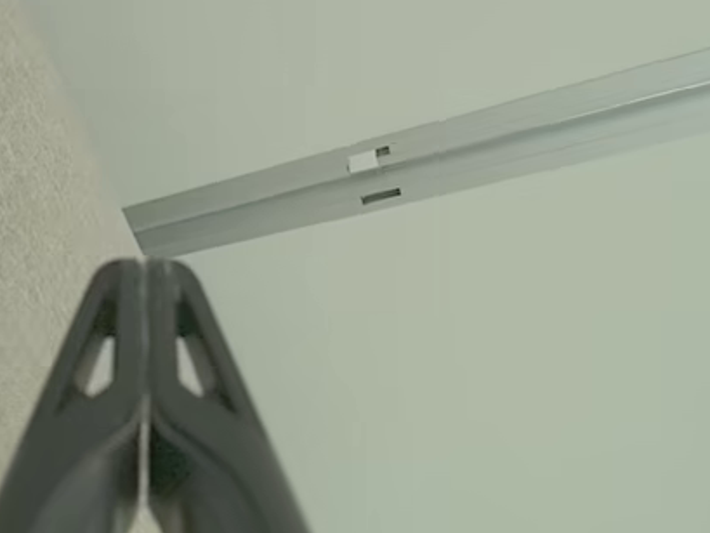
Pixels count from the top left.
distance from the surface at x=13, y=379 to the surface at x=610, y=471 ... 81.7 cm
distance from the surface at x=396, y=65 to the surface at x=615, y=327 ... 33.7 cm
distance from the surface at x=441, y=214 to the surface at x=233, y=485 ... 74.2 cm
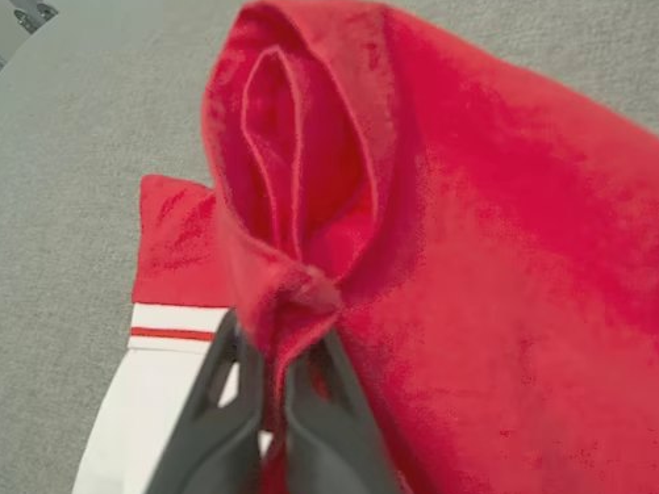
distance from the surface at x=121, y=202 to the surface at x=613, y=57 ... 22.2 cm
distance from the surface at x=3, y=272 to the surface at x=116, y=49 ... 17.6 cm
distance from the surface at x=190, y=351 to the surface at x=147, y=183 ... 9.4 cm
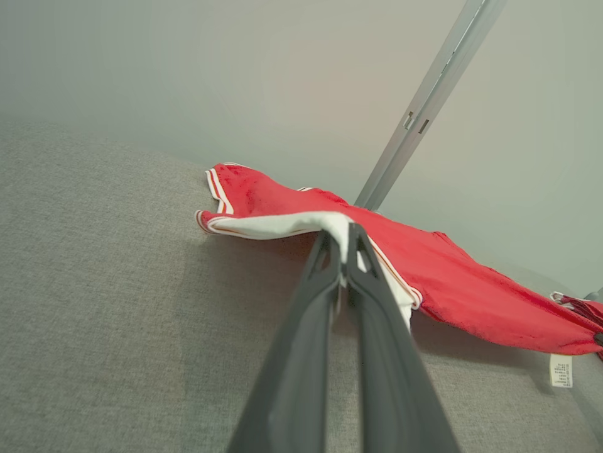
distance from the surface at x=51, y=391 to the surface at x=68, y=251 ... 10.1 cm
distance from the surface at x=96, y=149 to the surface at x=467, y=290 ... 41.6 cm
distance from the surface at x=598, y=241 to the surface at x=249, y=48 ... 118.0 cm
